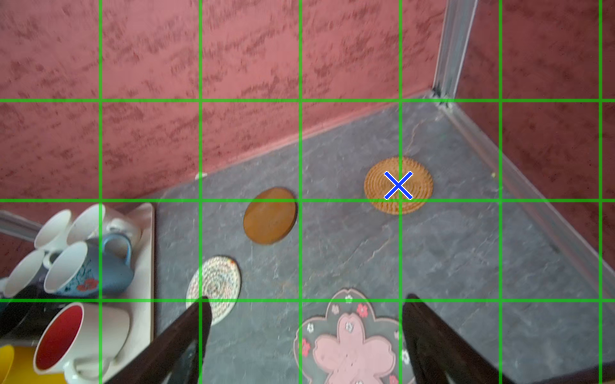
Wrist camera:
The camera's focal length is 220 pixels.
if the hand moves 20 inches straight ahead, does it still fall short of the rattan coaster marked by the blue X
no

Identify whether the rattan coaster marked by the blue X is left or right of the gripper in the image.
right

